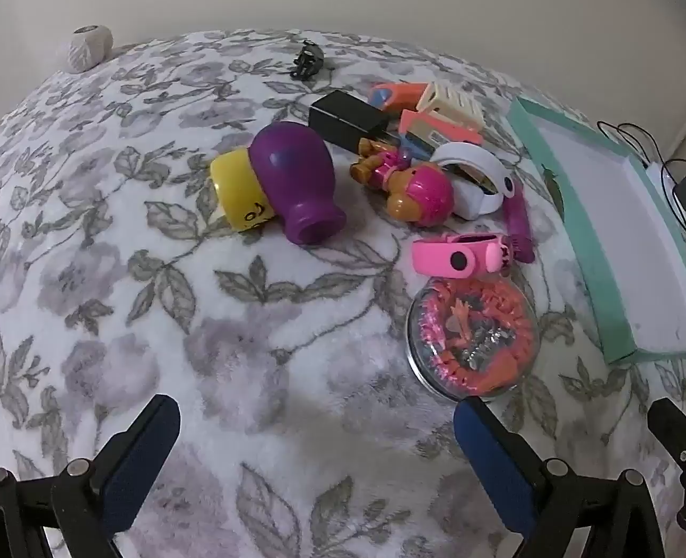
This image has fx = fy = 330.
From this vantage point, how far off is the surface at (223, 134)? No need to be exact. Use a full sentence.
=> The surface at (223, 134) appears at a camera distance of 0.24 meters.
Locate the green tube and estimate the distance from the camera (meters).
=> I can't tell, because I don't see any green tube.
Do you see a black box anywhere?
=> yes
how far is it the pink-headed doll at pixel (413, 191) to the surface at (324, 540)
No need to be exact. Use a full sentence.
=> From the pink-headed doll at pixel (413, 191) to the surface at (324, 540) it is 0.18 meters.
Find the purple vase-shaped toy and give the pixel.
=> (297, 181)
